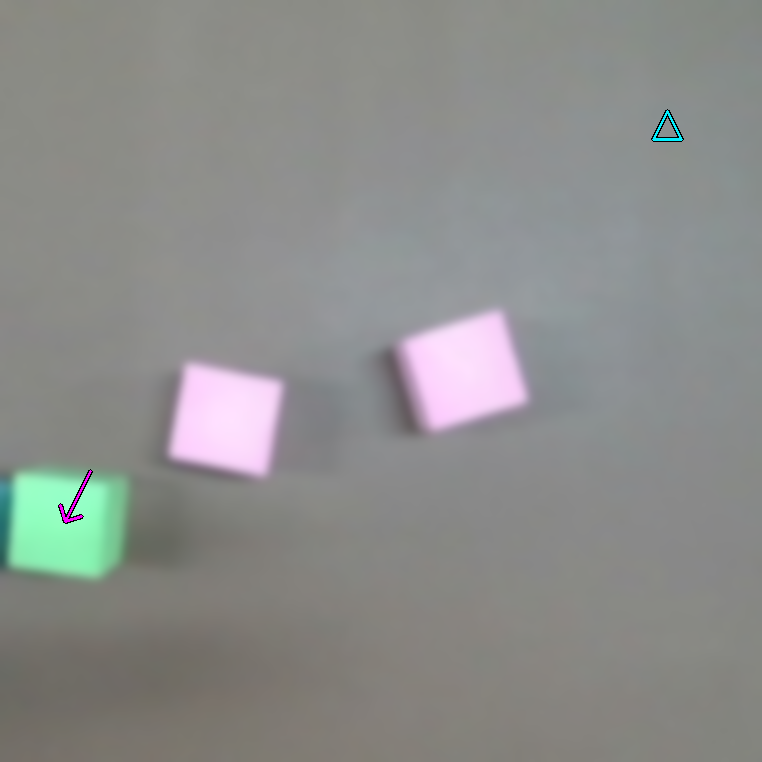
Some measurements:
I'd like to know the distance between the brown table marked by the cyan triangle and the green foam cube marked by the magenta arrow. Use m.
0.468 m
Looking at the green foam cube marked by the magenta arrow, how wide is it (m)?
0.075 m
